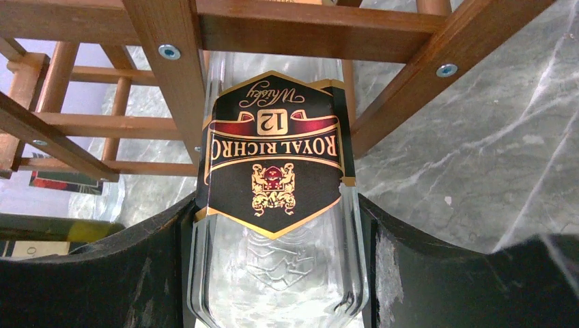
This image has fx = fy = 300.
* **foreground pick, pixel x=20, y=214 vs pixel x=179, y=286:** Pixel x=179, y=286.
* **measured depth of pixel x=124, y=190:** 444 millimetres.
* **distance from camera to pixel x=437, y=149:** 190 millimetres.
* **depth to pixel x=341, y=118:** 123 millimetres.
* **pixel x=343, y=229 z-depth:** 106 millimetres.
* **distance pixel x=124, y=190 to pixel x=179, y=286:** 400 millimetres.
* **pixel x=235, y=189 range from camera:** 109 millimetres.
